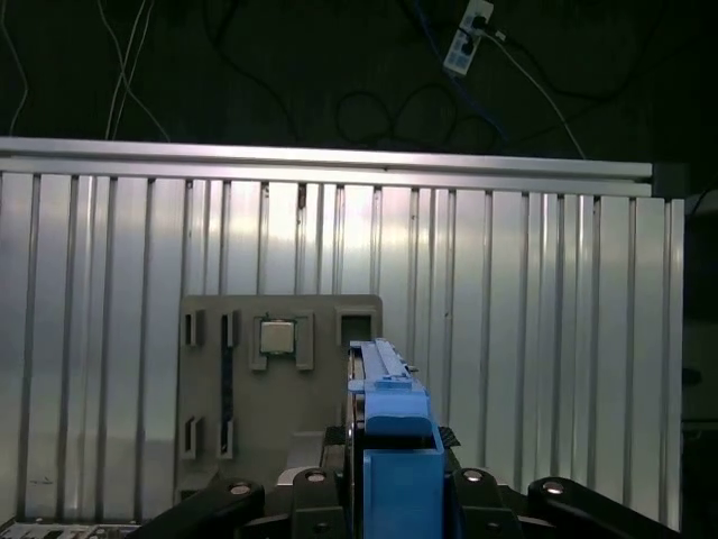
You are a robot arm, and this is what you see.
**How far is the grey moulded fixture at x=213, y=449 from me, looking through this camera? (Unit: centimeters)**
Approximately 45.4 centimeters.

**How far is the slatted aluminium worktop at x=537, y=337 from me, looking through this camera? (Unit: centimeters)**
Approximately 47.5 centimeters.

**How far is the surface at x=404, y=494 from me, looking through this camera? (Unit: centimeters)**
Approximately 11.2 centimeters.

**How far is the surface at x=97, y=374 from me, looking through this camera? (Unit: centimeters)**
Approximately 46.0 centimeters.

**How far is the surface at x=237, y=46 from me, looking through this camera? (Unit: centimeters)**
Approximately 132.5 centimeters.

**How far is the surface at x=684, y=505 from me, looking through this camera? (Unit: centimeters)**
Approximately 129.8 centimeters.

